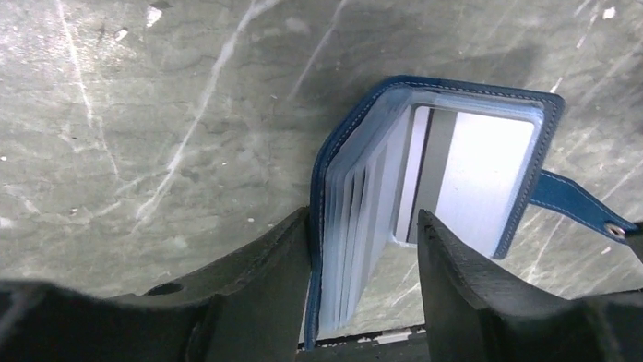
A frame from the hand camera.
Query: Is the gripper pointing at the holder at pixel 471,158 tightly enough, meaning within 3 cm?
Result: No.
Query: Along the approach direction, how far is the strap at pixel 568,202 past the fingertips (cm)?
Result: Close to 3.5 cm.
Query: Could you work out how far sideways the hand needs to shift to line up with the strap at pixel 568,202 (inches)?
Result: 4.0 in right, roughly.
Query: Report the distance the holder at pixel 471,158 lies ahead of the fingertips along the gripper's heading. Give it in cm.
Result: That'd be 4.3 cm.
